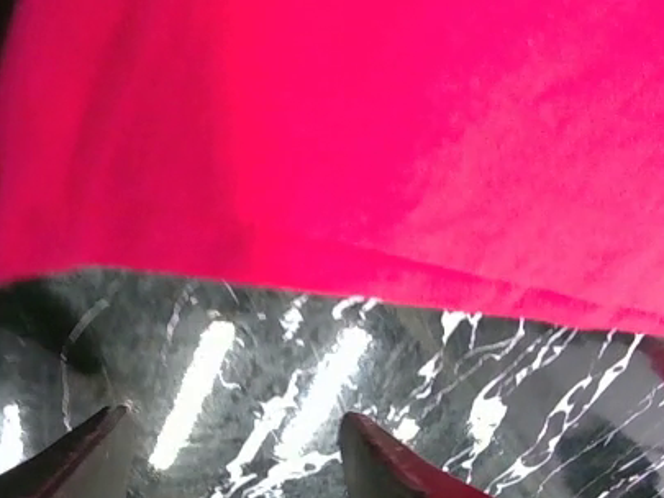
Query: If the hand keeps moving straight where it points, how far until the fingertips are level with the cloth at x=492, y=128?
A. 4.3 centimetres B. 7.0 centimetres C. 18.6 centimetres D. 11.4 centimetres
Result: A. 4.3 centimetres
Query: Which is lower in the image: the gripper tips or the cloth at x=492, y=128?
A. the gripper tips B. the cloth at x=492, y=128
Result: A. the gripper tips
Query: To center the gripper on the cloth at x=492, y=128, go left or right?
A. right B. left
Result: A. right
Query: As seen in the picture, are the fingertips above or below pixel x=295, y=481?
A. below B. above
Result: B. above
